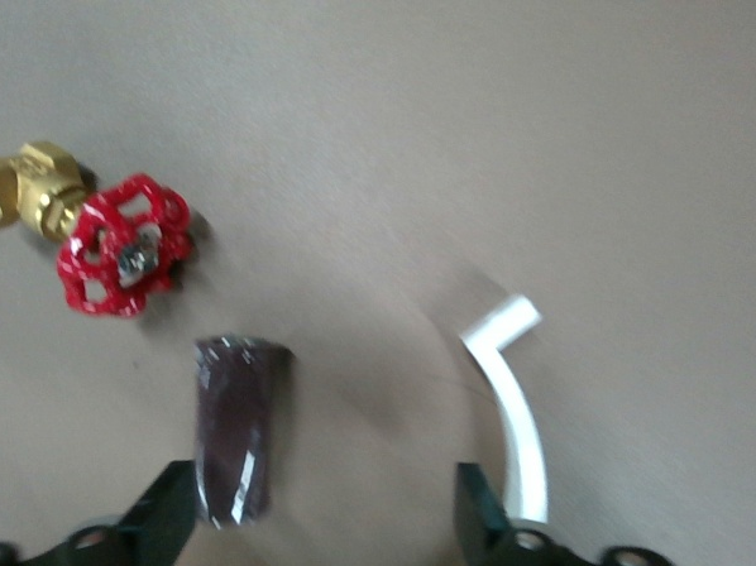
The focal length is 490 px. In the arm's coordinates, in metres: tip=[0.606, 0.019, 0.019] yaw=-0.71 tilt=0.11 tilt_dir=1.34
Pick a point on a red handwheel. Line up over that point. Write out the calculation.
Red handwheel: pixel (109, 270)
Going straight down, the gripper lands at: (332, 470)
Offset right in the picture ≈ -0.064 m
Offset up in the picture ≈ 0.076 m
Picture right, in the arm's axes = (cos(yaw), sin(yaw)) = (cos(-0.71), sin(-0.71)) = (0.758, -0.652)
Picture up, in the arm's axes = (-sin(yaw), cos(yaw)) = (0.652, 0.758)
Move = offset right × picture right + offset up × picture up = -0.064 × (0.758, -0.652) + 0.076 × (0.652, 0.758) = (0.001, 0.099) m
Target = tip + move = (0.606, 0.019) + (0.001, 0.099) = (0.607, 0.118) m
Distance to move = √(0.001² + 0.099²) = 0.099 m
Already lined up (within 0.02 m)? 0.099 ≥ 0.02, so no
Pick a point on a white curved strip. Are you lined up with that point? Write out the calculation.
White curved strip: pixel (511, 418)
Going straight down, the gripper lands at: (332, 470)
Offset right in the picture ≈ 0.063 m
Offset up in the picture ≈ 0.024 m
Picture right, in the arm's axes = (cos(yaw), sin(yaw)) = (cos(-0.71), sin(-0.71)) = (0.758, -0.652)
Picture up, in the arm's axes = (-sin(yaw), cos(yaw)) = (0.652, 0.758)
Move = offset right × picture right + offset up × picture up = 0.063 × (0.758, -0.652) + 0.024 × (0.652, 0.758) = (0.063, -0.023) m
Target = tip + move = (0.606, 0.019) + (0.063, -0.023) = (0.669, -0.004) m
Distance to move = √(0.063² + (-0.023)²) = 0.067 m
Lined up (within 0.02 m)? 0.067 ≥ 0.02, so no
